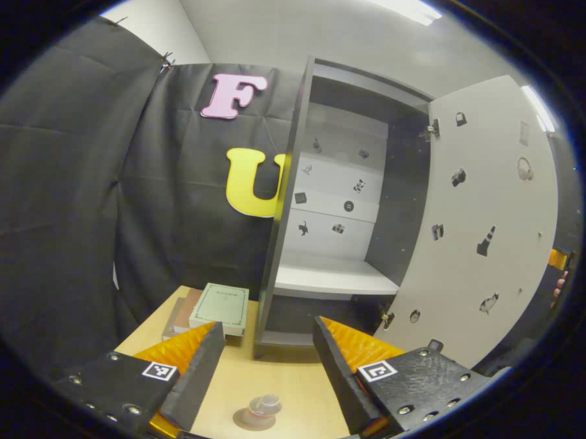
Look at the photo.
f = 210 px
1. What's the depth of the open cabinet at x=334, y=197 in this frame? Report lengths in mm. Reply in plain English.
The distance from the camera to the open cabinet at x=334, y=197 is 741 millimeters.
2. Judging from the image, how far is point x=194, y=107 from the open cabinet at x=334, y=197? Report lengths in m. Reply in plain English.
The open cabinet at x=334, y=197 lies at a distance from point x=194, y=107 of about 0.828 meters.
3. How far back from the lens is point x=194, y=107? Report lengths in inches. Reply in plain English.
Seen from the camera, point x=194, y=107 lies at a depth of 31.7 inches.
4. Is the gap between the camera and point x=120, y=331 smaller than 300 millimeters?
no
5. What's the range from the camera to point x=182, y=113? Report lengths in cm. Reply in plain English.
From where the picture was taken, point x=182, y=113 is about 79.1 centimeters away.
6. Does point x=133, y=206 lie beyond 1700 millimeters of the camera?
no
